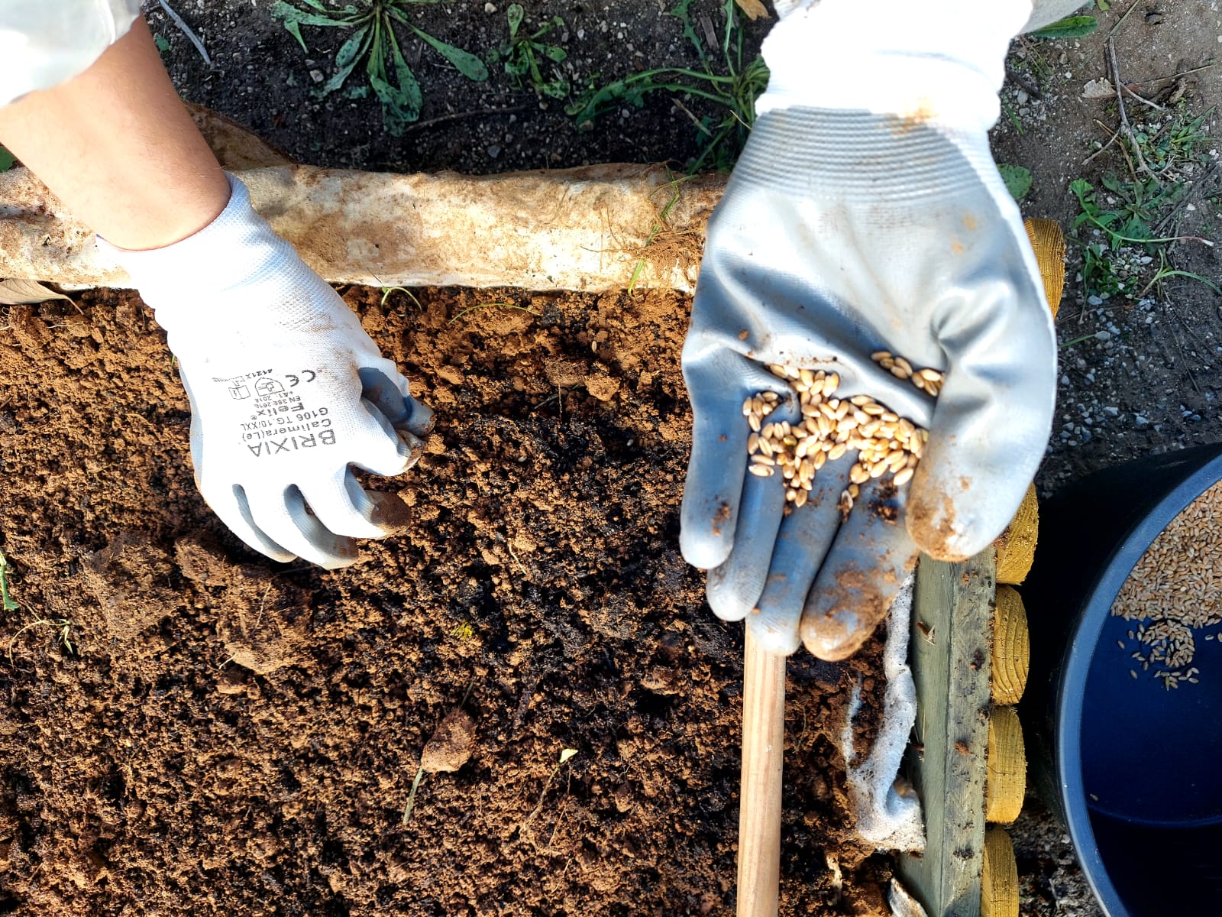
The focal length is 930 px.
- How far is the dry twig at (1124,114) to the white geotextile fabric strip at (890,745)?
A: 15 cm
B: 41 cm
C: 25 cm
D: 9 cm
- B
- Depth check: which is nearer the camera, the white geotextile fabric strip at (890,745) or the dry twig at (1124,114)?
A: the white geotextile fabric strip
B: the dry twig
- A
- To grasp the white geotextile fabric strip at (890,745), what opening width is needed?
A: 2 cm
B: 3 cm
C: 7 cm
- B
